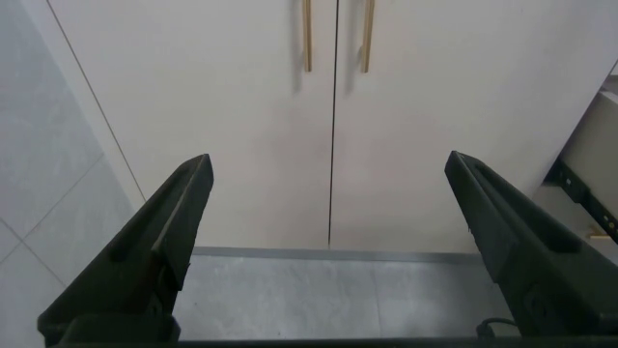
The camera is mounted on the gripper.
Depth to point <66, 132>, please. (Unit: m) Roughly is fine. 0.52
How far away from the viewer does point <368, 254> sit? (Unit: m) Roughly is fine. 0.85
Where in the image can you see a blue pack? not in the image
